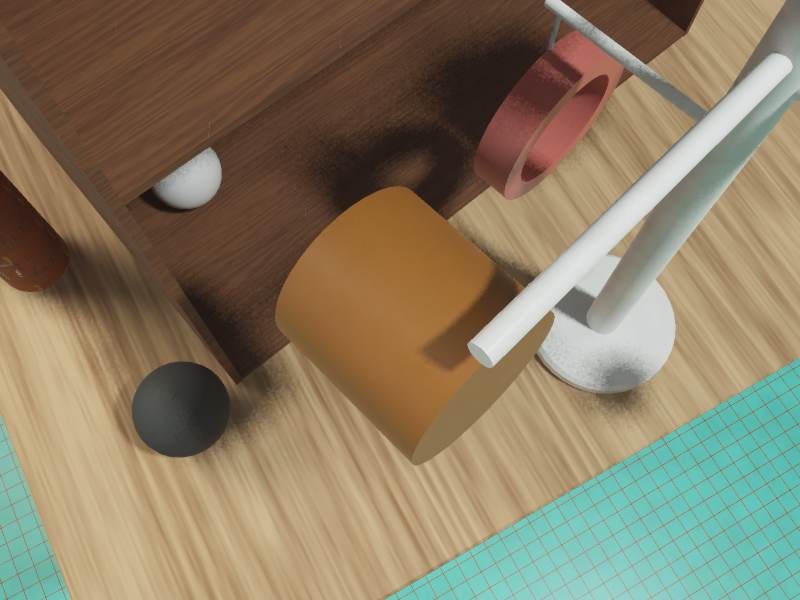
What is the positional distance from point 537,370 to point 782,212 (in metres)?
0.247

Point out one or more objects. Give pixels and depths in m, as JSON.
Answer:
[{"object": "mug", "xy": [403, 320], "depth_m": 0.290}]

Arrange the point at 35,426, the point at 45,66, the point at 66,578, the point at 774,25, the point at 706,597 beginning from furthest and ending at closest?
the point at 706,597 > the point at 35,426 > the point at 66,578 > the point at 45,66 > the point at 774,25

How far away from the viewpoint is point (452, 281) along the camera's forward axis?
295mm

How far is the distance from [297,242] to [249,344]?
0.091 m

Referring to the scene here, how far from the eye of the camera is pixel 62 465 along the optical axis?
0.588 meters

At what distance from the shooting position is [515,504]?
579mm

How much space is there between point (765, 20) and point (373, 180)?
1.272 feet

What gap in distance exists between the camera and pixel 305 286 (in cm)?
30.5

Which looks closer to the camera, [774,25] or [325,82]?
[774,25]

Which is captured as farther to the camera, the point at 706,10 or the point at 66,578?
the point at 706,10

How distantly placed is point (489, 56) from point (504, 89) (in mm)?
36

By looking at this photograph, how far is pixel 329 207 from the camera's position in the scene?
656 millimetres

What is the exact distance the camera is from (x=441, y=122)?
2.247ft

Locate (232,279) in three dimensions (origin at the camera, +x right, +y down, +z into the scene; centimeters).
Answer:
(-13.0, -1.6, 63.3)

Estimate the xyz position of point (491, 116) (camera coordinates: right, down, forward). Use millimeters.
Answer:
(77, -155, 687)

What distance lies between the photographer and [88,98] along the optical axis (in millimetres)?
359

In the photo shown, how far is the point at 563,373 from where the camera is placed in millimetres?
600
